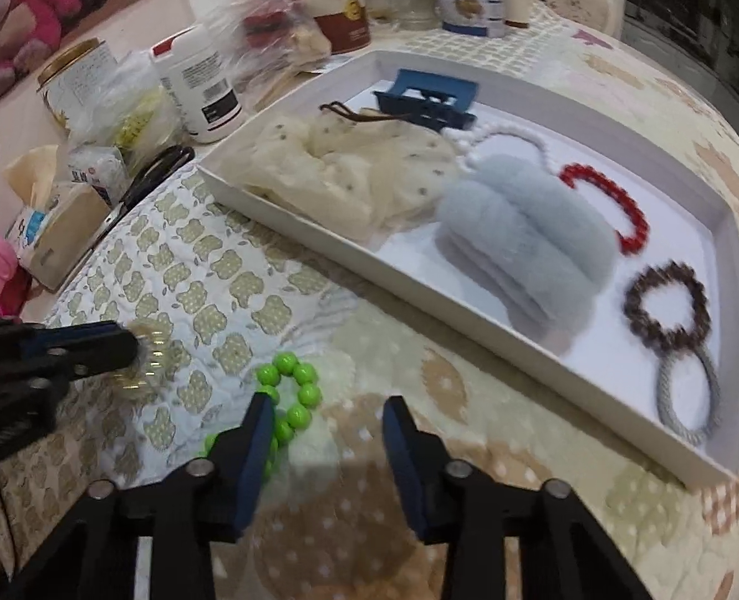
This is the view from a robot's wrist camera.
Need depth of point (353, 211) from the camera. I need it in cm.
14.7
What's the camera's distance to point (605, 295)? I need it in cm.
14.2
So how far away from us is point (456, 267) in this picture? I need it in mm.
157
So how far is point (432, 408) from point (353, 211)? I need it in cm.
9.0
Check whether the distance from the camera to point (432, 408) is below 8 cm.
no
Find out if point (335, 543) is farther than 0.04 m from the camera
yes
